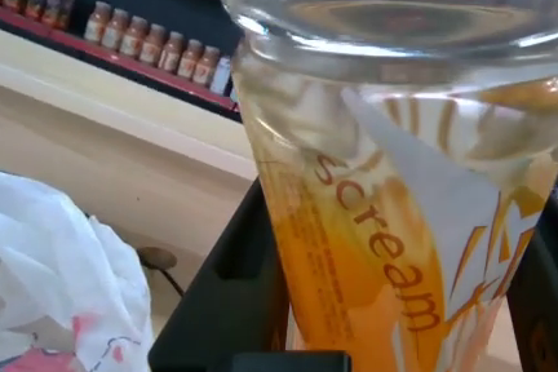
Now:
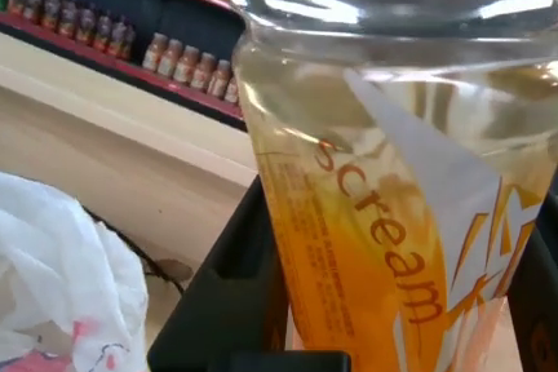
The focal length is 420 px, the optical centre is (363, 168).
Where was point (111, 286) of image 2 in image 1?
[111, 280]
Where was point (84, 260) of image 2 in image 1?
[80, 255]
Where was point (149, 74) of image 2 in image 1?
[90, 45]
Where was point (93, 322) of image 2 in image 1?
[95, 316]
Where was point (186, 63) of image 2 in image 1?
[134, 35]
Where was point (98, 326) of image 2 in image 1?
[101, 320]
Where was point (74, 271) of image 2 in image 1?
[70, 267]
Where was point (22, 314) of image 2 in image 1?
[13, 311]
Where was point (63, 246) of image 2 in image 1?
[57, 242]
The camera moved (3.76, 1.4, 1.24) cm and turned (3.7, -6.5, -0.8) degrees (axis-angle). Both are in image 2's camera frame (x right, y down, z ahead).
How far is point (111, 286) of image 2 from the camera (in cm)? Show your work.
Match in image 1: (111, 280)
Lens distortion: small
Corrected for the turn = (111, 280) rotated by (-3.7, 6.5, 0.8) degrees = (166, 299)
Parallax in x = 166 - 111 = 55 px
Pixels from centre = 166 - 363 = -197 px
Depth = (focal length · move right - pixels from centre · move ahead) / parallax = (420 · 3.76 - (-197) · 1.24) / 55 = (1579.2 - (-244.28)) / 55 = 1823.48 / 55 = 33.2 cm
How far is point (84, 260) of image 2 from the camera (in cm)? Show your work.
Match in image 1: (80, 255)
Lens distortion: small
Corrected for the turn = (80, 255) rotated by (-3.7, 6.5, 0.8) degrees = (140, 273)
Parallax in x = 140 - 84 = 56 px
Pixels from centre = 140 - 363 = -223 px
Depth = (focal length · move right - pixels from centre · move ahead) / parallax = (420 · 3.76 - (-223) · 1.24) / 56 = (1579.2 - (-276.52)) / 56 = 1855.72 / 56 = 33.1 cm
